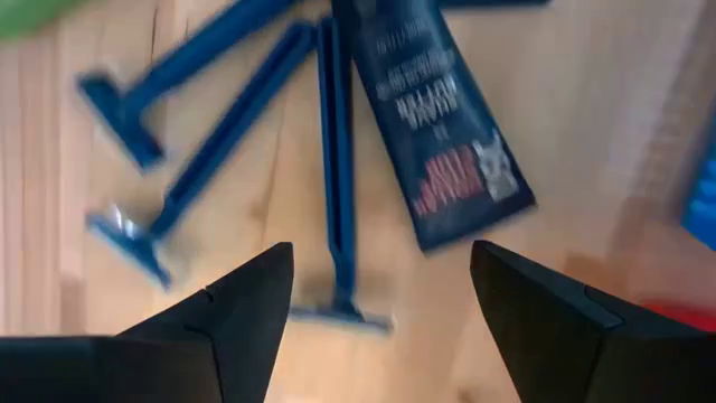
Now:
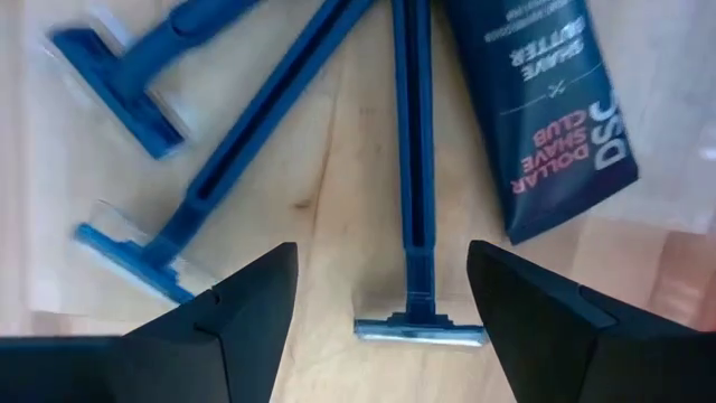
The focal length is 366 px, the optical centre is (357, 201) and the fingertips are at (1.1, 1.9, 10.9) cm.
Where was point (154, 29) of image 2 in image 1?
[144, 80]
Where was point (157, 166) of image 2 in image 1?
[146, 178]
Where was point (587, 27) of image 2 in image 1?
[465, 80]
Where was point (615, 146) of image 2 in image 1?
[507, 178]
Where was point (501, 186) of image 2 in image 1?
[410, 207]
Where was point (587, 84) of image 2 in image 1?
[469, 124]
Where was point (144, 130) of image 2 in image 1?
[139, 148]
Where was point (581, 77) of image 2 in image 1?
[461, 119]
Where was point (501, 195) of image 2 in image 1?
[412, 215]
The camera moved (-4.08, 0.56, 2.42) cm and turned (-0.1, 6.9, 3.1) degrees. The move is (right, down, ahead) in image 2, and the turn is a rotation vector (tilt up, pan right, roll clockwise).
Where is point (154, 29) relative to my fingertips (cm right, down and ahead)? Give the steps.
Same point in image 1: (144, 80)
Lens distortion: small
Without the rotation = (144, 80) rotated by (0.1, -6.9, -3.1) degrees = (73, 83)
Shift in x = 73 - 154 = -81 px
Pixels from centre = 73 - 357 = -284 px
Depth = (focal length · move right - pixels from centre · move ahead) / shift = (366 · (-4.08) - (-284) · 2.42) / (-81) = (-1493.28 - (-687.28)) / (-81) = -806 / (-81) = 10.0 cm
Right of the camera = (x - centre x) · depth / focal length = (154 - 357) · 10.0 / 366 = -5.5 cm
Down from the camera = (y - centre y) · depth / focal length = (29 - 201) · 10.0 / 366 = -4.7 cm
Offset = (right, down, depth) - fingertips = (-5.5, -4.7, 10.0) - (1.1, 1.9, 10.9) = (-6.6, -6.6, -0.9) cm
Between the fingers? no
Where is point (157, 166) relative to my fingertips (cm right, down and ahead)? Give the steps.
Same point in image 1: (146, 178)
Lens distortion: small
Without the rotation = (146, 178) rotated by (0.1, -6.9, -3.1) degrees = (81, 189)
Shift in x = 81 - 157 = -76 px
Pixels from centre = 81 - 357 = -276 px
Depth = (focal length · move right - pixels from centre · move ahead) / shift = (366 · (-4.08) - (-276) · 2.42) / (-76) = (-1493.28 - (-667.92)) / (-76) = -825.36 / (-76) = 10.9 cm
Right of the camera = (x - centre x) · depth / focal length = (157 - 357) · 10.9 / 366 = -6.0 cm
Down from the camera = (y - centre y) · depth / focal length = (166 - 201) · 10.9 / 366 = -1.0 cm
Offset = (right, down, depth) - fingertips = (-6.0, -1.0, 10.9) - (1.1, 1.9, 10.9) = (-7.1, -2.9, 0.0) cm
Between the fingers? no
